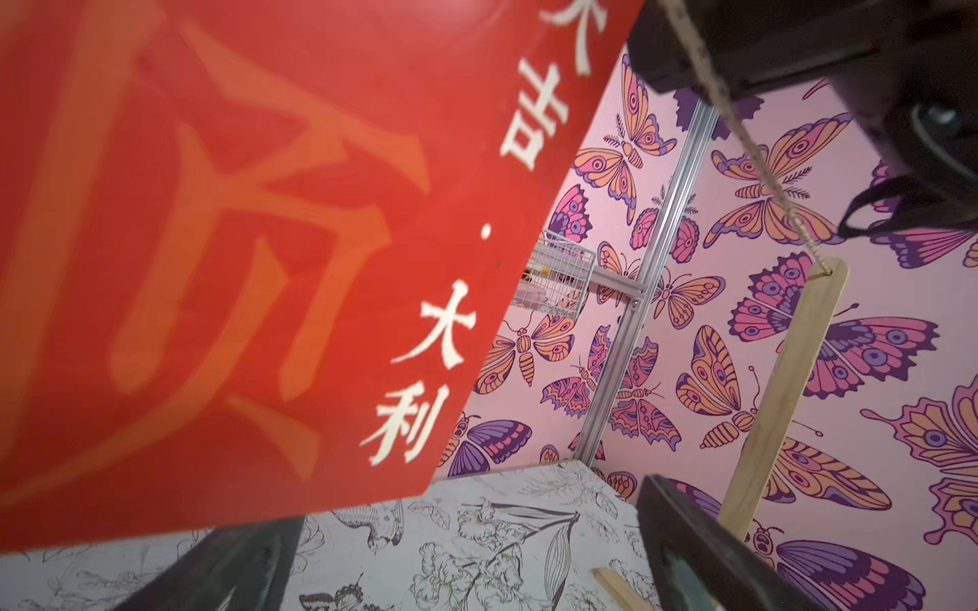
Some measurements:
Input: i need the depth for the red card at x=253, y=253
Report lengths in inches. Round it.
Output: I'd estimate 2 in.
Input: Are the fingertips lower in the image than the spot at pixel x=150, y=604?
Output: No.
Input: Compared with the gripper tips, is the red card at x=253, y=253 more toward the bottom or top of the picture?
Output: The red card at x=253, y=253 is nearer the top of the picture than the gripper tips.
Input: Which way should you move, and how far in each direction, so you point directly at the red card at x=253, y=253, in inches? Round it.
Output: Move 1 in to the left and 3 in up.
